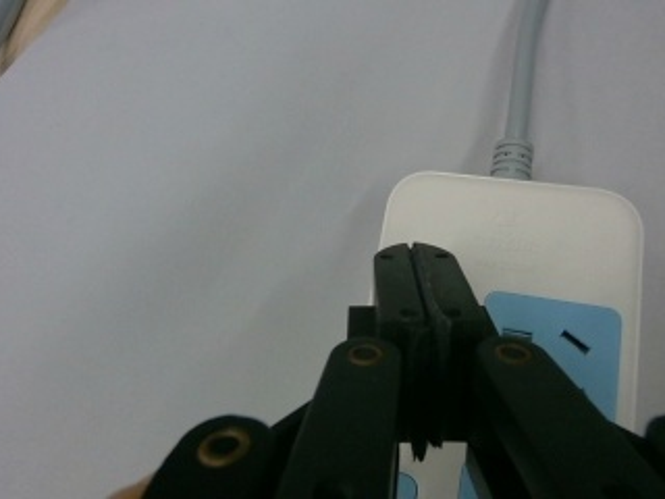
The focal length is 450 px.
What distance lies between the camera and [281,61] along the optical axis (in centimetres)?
19.3

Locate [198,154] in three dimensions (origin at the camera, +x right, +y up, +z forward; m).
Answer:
(-0.054, 0.039, 0.191)

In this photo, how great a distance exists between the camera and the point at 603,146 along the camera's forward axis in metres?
0.152

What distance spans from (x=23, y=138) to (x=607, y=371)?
249 millimetres

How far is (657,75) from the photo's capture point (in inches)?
6.06

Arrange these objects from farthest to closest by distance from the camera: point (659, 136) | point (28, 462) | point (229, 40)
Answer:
1. point (229, 40)
2. point (28, 462)
3. point (659, 136)

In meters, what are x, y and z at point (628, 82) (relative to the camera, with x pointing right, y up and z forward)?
(0.109, 0.062, 0.156)

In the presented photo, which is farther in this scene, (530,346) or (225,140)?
(225,140)

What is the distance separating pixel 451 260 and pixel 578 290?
0.043 metres

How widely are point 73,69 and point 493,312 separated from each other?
0.219 metres

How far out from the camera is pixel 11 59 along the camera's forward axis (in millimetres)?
251

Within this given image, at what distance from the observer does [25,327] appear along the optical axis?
18.9 cm

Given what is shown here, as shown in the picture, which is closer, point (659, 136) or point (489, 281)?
point (489, 281)

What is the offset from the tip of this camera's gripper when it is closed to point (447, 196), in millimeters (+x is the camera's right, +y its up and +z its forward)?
(13, 23, 15)

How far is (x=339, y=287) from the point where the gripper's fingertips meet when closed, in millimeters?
52

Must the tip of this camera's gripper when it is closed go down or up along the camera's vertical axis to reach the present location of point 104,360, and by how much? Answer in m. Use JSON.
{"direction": "down", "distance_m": 0.034}

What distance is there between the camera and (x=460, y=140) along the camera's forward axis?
164mm

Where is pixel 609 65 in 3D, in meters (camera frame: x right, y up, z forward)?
(0.104, 0.069, 0.159)

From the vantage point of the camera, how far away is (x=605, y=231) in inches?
4.47

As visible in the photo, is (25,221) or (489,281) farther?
(25,221)

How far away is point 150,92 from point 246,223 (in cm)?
8.1

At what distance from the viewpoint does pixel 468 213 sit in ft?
0.409

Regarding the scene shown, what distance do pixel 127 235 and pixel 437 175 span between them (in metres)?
0.128

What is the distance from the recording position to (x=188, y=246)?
0.181 metres

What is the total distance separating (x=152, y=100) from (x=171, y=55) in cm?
2.4

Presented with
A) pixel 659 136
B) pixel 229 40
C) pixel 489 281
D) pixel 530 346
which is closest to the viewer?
pixel 530 346

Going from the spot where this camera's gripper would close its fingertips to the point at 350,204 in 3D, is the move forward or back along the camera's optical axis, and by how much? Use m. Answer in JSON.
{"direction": "forward", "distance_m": 0.056}
